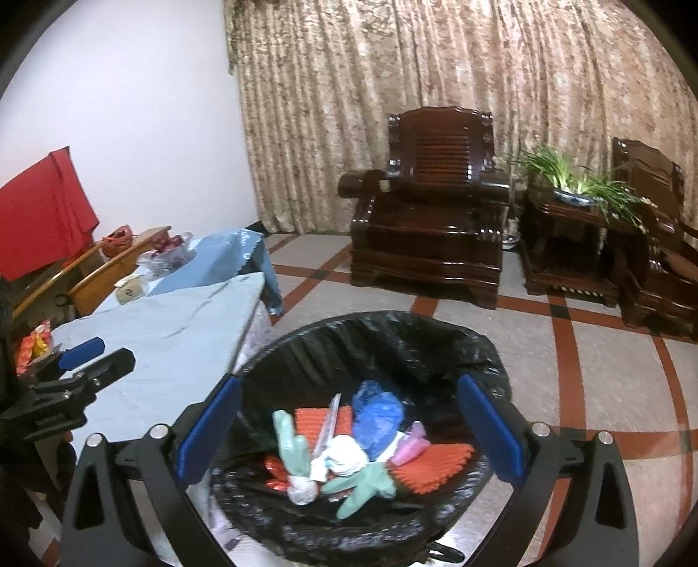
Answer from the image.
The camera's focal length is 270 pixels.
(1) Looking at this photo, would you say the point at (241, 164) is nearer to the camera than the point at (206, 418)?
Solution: No
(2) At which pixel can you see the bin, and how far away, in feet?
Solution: (306, 349), 1.3 feet
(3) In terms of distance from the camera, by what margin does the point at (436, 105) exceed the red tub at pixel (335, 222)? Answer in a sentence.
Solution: I can't spot any red tub.
